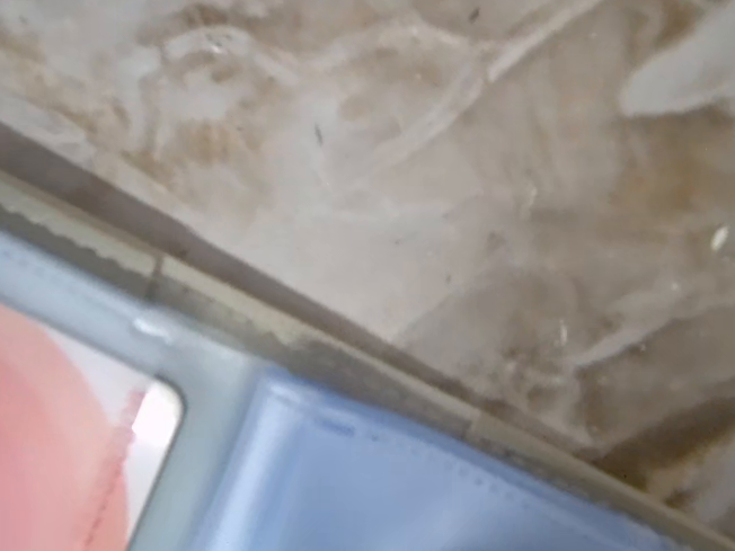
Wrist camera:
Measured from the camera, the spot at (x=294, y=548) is 10 cm away.
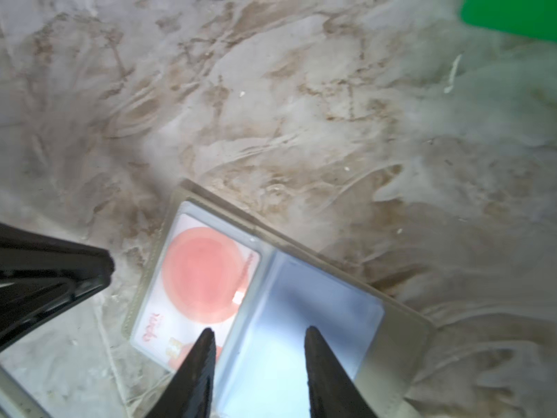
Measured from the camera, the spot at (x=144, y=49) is 16 cm away.
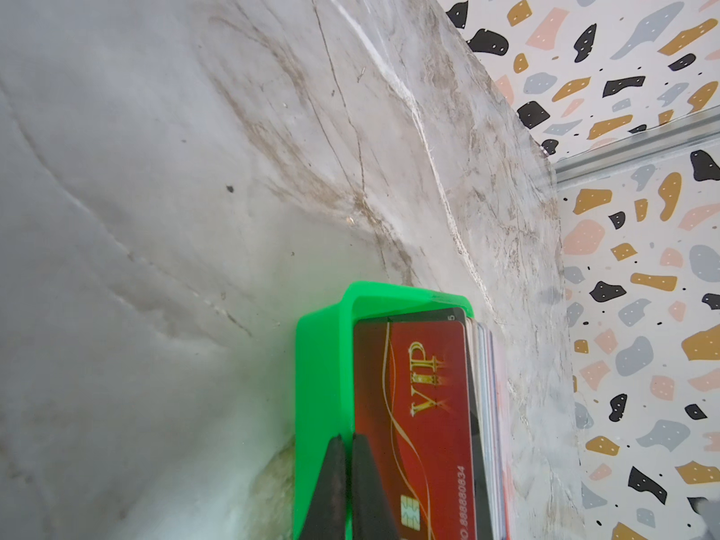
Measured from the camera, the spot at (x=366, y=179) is 18 cm away.
